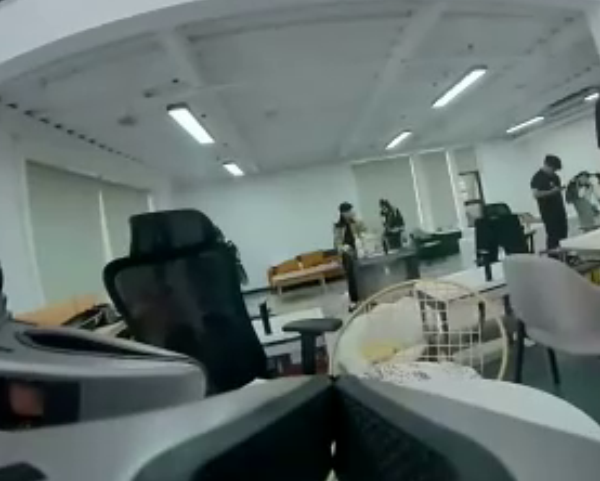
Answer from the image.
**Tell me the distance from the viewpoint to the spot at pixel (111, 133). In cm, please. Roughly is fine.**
378 cm

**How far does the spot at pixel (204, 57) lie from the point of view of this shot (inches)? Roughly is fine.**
101 in

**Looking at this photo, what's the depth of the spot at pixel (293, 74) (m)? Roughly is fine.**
3.16 m

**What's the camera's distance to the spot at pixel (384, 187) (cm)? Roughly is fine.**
484 cm

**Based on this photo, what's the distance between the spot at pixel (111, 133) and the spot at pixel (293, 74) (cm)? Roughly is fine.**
243 cm

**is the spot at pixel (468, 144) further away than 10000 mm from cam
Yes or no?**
no

